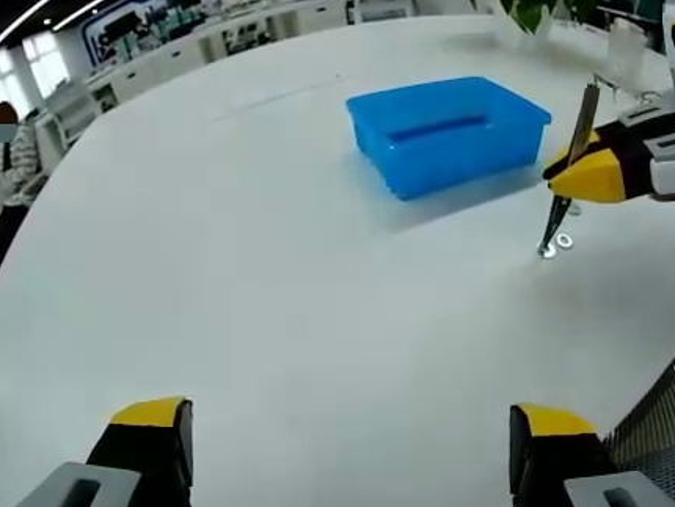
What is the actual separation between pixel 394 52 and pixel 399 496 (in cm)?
70.5

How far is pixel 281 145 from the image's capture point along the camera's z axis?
1.195 feet

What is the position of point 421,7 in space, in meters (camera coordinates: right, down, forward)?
(0.738, -2.253, 2.343)

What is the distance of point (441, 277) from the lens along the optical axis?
209 millimetres

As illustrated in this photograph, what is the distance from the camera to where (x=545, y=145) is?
0.292 m

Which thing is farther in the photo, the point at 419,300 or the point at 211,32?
the point at 211,32

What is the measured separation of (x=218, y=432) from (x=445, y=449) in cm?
12.4

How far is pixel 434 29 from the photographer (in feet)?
2.428

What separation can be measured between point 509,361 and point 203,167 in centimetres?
37.0

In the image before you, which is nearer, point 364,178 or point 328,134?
point 364,178

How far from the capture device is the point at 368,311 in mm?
202

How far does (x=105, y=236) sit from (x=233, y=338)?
0.789 feet

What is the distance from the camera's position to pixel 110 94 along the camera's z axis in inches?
81.74

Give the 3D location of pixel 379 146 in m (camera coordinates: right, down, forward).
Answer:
(0.032, -0.082, 0.245)

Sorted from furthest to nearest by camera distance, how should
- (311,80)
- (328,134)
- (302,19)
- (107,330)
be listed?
1. (302,19)
2. (311,80)
3. (328,134)
4. (107,330)

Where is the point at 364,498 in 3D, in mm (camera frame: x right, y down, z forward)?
(12, 119, 129)

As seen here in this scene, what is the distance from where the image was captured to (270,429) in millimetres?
160

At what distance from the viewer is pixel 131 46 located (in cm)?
371.2

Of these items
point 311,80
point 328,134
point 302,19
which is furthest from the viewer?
point 302,19

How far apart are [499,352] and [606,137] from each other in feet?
0.481

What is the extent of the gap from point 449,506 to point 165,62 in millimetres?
2809

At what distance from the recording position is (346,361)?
7.17 inches

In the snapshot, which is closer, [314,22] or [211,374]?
[211,374]
